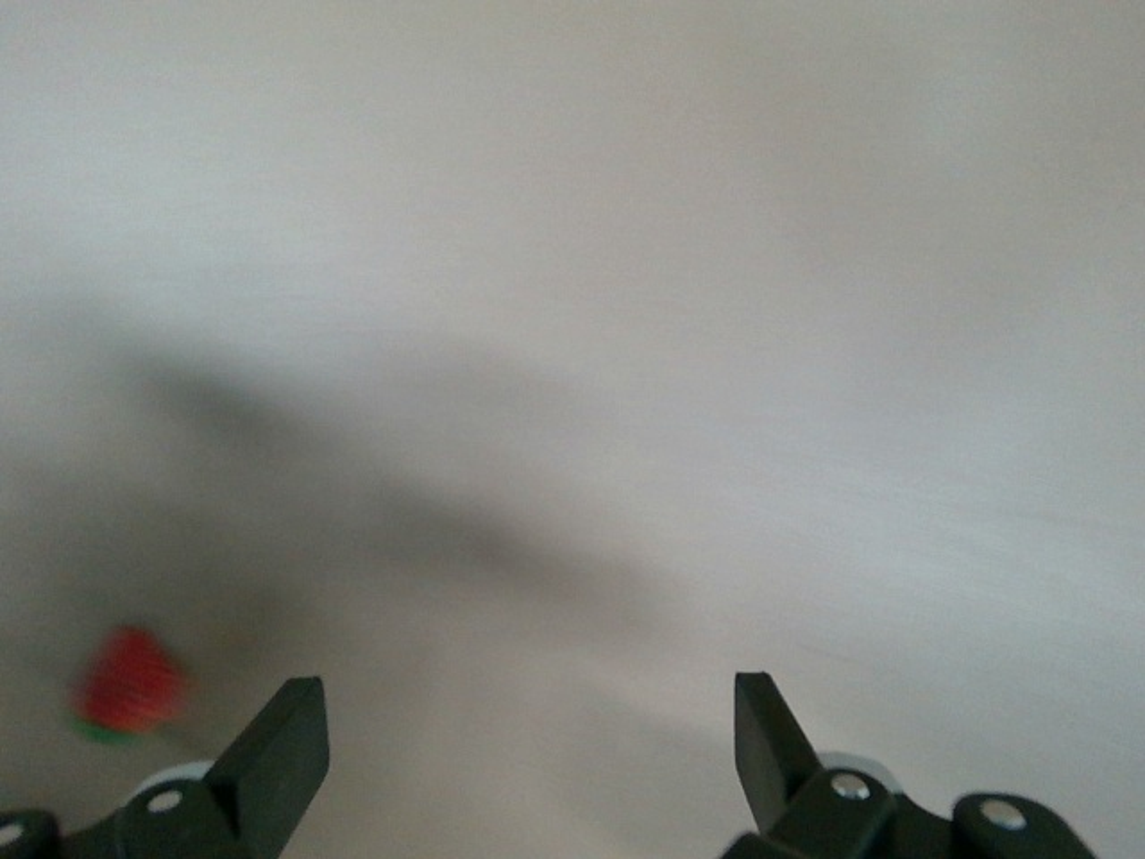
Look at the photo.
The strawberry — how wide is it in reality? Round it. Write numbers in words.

Four centimetres.

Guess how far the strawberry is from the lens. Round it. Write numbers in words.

Twenty-six centimetres.

